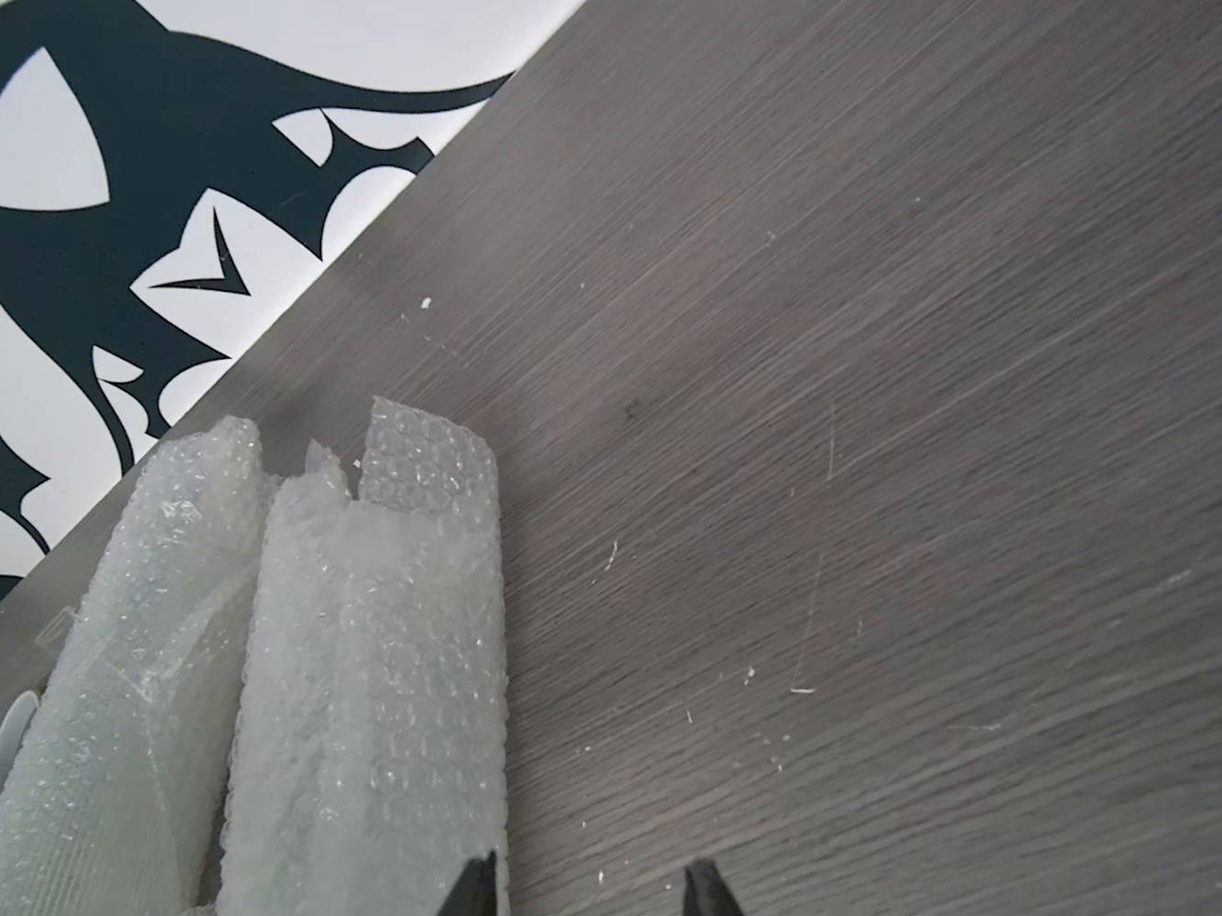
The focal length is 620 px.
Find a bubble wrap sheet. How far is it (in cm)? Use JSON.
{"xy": [365, 782], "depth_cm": 20.7}
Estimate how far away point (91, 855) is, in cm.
28.0
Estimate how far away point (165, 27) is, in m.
0.36
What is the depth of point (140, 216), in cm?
43.1
